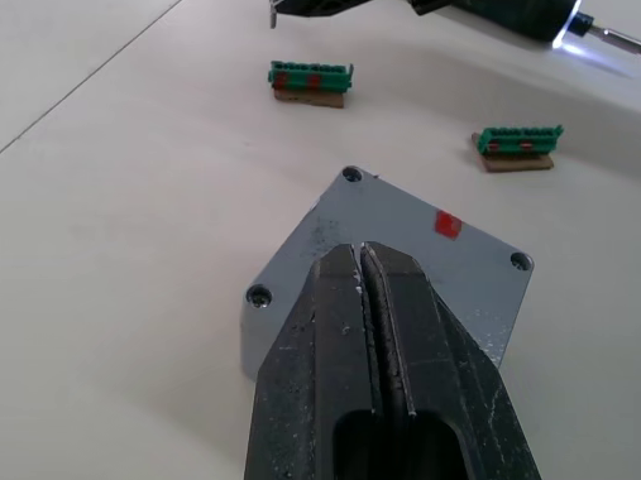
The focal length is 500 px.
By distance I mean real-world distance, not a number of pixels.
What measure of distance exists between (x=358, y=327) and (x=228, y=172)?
205 millimetres

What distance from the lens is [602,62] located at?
0.367m

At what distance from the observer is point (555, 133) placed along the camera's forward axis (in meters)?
0.272

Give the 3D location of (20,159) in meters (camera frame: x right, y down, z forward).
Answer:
(-0.153, -0.041, 0.246)

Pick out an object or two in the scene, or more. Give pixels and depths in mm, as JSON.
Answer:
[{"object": "lid", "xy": [400, 219], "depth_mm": 179}]

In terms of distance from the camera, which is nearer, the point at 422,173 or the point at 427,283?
the point at 427,283

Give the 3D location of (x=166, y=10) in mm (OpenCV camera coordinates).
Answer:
(-106, -158, 331)

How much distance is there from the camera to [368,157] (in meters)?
0.278

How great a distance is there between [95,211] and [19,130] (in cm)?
7.2

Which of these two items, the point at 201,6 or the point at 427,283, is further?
the point at 201,6

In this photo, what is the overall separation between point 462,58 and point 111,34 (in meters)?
0.238

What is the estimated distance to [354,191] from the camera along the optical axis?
0.605ft

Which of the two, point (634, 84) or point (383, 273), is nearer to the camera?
point (383, 273)

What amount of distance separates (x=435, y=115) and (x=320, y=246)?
17.7cm

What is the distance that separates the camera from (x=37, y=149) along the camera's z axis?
251 mm

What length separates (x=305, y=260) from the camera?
16.6 centimetres

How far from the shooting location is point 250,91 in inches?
11.64

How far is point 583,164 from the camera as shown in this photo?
0.989 ft
